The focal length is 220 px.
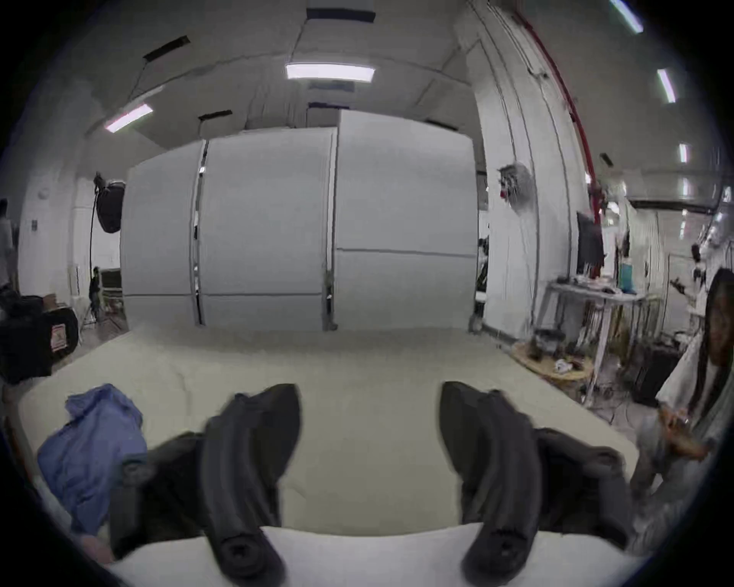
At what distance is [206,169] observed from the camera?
116.7 centimetres

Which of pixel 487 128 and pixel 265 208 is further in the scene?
pixel 487 128

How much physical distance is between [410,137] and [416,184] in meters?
0.414

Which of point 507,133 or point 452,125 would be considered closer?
point 507,133

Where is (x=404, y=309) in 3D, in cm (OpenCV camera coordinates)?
(28.4, 11.5, 160.6)

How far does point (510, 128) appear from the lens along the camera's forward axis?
1591 millimetres

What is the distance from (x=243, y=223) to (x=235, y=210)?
4.77 inches

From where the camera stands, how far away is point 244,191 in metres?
1.271

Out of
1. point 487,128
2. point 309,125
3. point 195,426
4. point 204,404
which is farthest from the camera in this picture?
point 309,125

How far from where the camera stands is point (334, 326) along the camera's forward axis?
5.023ft

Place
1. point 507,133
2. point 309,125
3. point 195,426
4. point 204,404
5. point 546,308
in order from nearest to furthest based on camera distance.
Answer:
point 195,426 → point 204,404 → point 546,308 → point 507,133 → point 309,125

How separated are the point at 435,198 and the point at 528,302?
136.5 cm

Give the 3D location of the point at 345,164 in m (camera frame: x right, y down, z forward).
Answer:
(-0.152, -0.911, 1.353)

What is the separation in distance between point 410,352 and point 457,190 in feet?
4.581

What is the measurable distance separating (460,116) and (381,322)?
22.720ft

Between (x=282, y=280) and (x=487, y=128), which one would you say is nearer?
(x=282, y=280)

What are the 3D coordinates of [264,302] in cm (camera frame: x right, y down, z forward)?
(-72.4, 6.2, 143.1)

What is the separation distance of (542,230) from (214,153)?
2.873 meters

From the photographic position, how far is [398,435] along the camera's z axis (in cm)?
43.2

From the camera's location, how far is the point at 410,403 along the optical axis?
1.809 ft

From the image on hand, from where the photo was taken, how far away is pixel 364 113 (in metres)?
1.290

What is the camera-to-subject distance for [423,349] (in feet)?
2.980

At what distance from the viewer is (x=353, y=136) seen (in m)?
1.319
